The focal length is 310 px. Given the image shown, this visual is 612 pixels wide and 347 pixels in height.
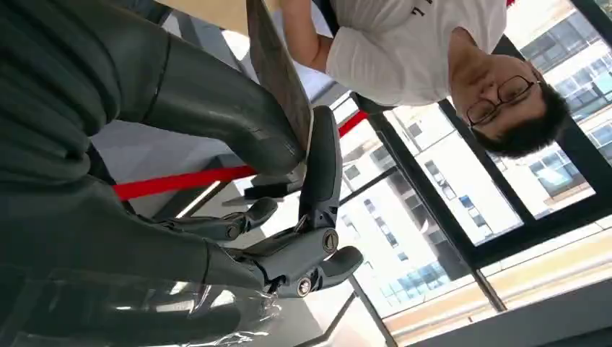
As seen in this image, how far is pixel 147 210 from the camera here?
3.521 m

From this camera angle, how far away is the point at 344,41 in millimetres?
779

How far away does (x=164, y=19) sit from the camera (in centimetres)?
147.4

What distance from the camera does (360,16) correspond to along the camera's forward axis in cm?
83.0

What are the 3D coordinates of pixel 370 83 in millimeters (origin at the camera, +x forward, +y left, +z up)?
(822, -169, 243)

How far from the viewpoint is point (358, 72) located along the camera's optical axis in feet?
2.657

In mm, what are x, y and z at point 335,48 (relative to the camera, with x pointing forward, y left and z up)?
(791, -73, 323)

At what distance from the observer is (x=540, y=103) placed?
2.148 ft

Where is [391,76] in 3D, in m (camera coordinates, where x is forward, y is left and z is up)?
(0.803, -0.219, 0.257)

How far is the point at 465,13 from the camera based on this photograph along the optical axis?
80.5cm

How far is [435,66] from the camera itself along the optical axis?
0.806 meters

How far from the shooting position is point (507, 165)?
2.958m
